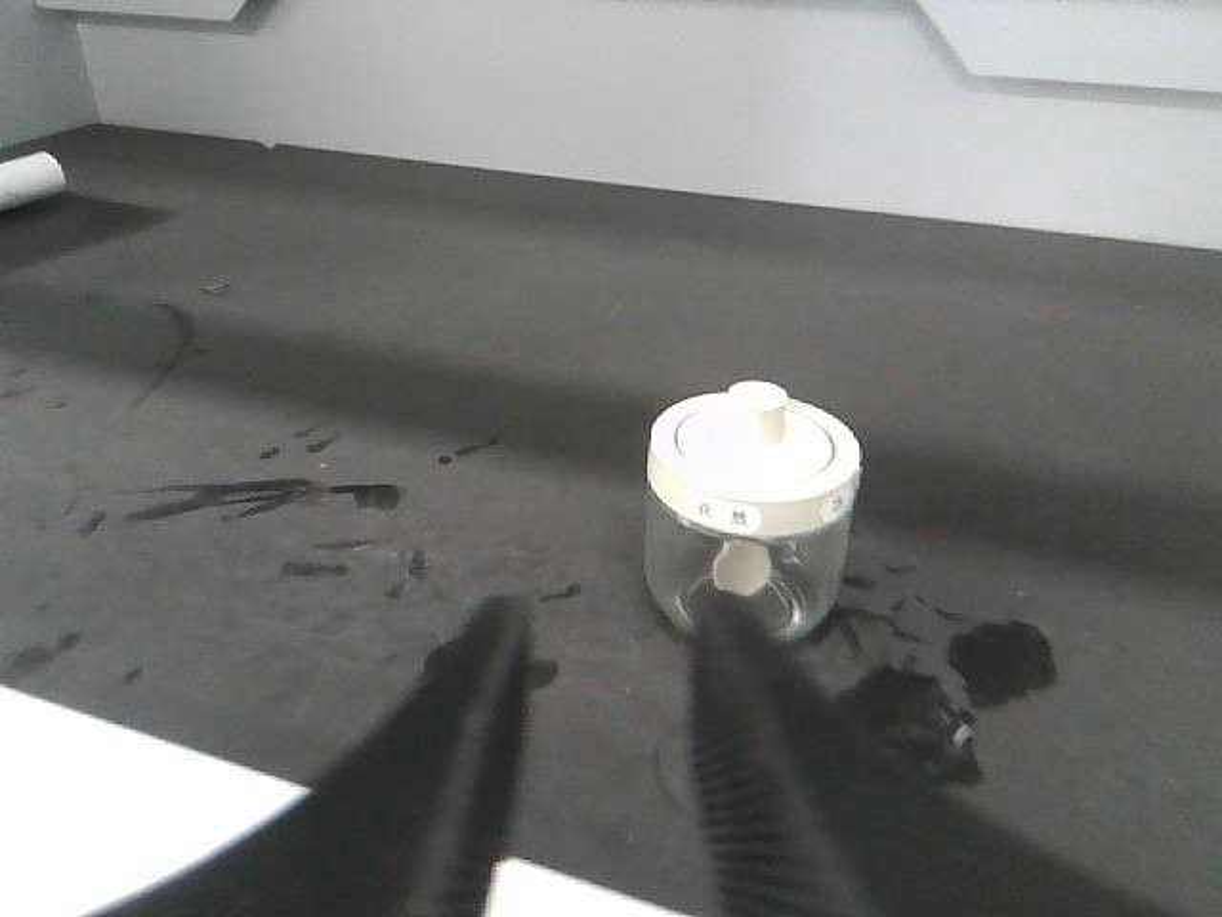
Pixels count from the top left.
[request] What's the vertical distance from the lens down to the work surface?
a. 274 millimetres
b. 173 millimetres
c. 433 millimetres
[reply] a
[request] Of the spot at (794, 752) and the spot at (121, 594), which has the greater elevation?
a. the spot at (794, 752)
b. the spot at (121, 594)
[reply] a
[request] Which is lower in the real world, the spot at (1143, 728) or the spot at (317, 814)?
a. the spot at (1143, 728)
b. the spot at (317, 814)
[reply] a
